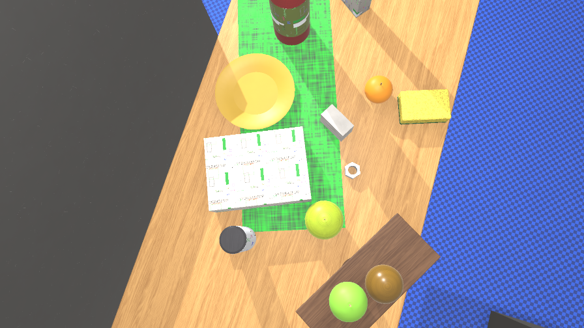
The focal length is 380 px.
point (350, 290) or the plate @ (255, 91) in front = Point (350, 290).
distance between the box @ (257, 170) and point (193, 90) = 89.4 cm.
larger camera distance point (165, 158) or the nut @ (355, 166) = Point (165, 158).
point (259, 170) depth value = 81.6 cm.
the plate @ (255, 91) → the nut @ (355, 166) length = 29.8 cm.
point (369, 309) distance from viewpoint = 65.2 cm.
